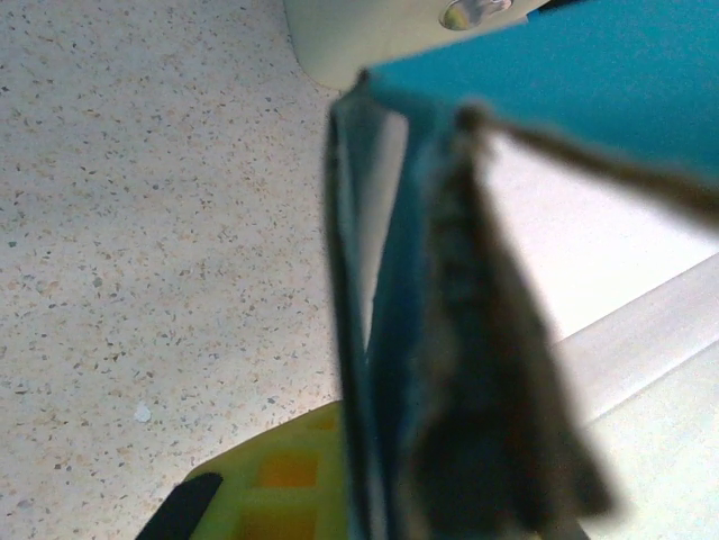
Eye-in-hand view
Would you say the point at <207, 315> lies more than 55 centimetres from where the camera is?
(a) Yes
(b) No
b
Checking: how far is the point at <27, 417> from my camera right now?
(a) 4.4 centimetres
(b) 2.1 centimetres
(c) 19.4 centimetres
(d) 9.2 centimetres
c
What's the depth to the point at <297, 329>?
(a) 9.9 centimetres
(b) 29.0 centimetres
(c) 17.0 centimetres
b
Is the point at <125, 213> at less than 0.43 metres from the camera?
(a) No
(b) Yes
b
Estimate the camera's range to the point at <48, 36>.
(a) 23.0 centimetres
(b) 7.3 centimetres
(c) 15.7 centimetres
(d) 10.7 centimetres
a
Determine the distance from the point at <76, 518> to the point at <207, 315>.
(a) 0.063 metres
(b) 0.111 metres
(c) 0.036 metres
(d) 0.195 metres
b
